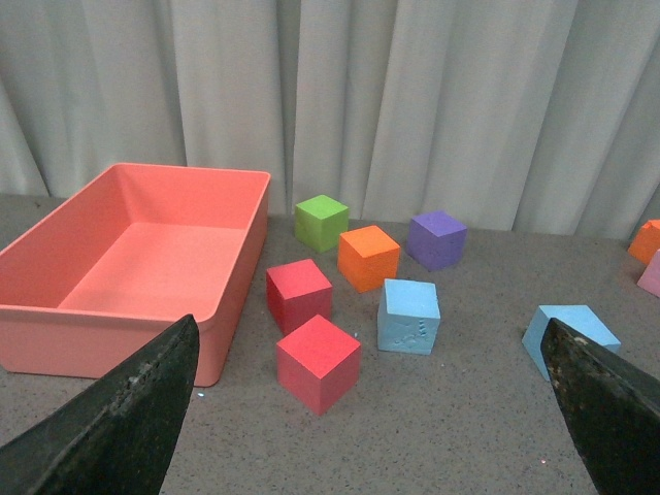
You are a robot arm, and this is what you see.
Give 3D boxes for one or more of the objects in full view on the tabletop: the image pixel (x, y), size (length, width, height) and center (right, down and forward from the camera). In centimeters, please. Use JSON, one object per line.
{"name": "pink cube", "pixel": [318, 362], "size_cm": [6.1, 6.0, 5.8], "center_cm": [-1.1, 12.0, 40.5]}

